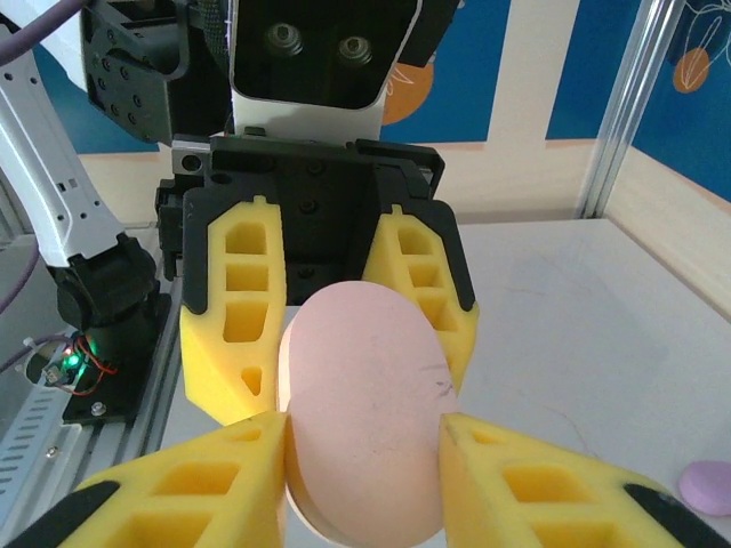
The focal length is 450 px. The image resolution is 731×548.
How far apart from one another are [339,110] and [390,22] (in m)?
0.03

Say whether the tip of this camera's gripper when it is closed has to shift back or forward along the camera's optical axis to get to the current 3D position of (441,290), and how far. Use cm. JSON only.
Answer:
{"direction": "forward", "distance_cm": 3.5}

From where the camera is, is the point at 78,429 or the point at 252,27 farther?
the point at 78,429

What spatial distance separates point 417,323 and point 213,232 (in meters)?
0.06

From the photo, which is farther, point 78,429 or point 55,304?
point 55,304

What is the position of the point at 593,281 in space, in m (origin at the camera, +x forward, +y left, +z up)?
(0.662, -0.341, -0.011)

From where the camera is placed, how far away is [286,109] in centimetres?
15.3

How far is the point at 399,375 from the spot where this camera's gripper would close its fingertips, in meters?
0.01

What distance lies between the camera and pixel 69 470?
404 millimetres

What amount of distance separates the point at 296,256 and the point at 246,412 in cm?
8.3

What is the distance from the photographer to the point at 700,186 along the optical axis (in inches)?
25.29

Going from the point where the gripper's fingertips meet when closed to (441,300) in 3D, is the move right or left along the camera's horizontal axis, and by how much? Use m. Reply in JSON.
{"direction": "right", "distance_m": 0.021}

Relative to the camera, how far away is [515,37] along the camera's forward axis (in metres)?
0.68

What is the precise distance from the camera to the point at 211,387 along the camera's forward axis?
0.350ft

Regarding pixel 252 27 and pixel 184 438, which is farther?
pixel 184 438

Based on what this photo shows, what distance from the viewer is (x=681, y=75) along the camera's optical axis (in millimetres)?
665

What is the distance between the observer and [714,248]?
0.63 m

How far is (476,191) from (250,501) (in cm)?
81.8

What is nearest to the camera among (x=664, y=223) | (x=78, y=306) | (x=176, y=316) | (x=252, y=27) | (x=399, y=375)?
(x=399, y=375)

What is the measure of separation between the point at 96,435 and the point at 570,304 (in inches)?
23.21

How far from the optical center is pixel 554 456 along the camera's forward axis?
0.07 metres

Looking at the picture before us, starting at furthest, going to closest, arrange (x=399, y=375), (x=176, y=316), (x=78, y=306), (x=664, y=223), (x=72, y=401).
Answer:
(x=664, y=223), (x=176, y=316), (x=72, y=401), (x=78, y=306), (x=399, y=375)

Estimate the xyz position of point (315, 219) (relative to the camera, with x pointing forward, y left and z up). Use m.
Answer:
(0.166, 0.018, 0.020)

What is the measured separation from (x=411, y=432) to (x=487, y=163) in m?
0.77

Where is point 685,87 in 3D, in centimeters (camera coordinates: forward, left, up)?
(65.7, -47.7, 27.6)

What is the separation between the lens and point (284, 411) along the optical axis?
9.0 cm

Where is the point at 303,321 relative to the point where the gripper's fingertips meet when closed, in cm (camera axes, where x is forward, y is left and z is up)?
(0.6, 1.5, 2.3)
